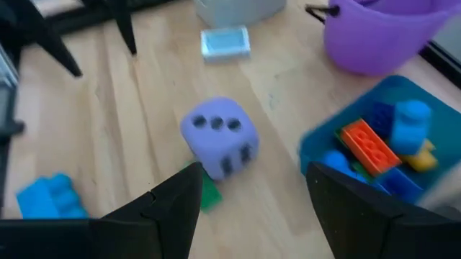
Prompt: Would a 7 centimetres advance of the TCP along its approach vector fall short of the die at (x=218, y=129)?
Response: yes

Prompt: Would a 9 centimetres advance of the TCP along its approach vector fall short of the blue brick at (x=48, y=200)?
Response: yes

Prompt: What's the planar correction from the current tool axis to the blue brick at (x=48, y=200)?
Response: The move is 25.1 centimetres left and 13.5 centimetres down.

Prompt: Which way to the die at (x=218, y=129) from the tool tip, left or right?
Response: I'd say left.

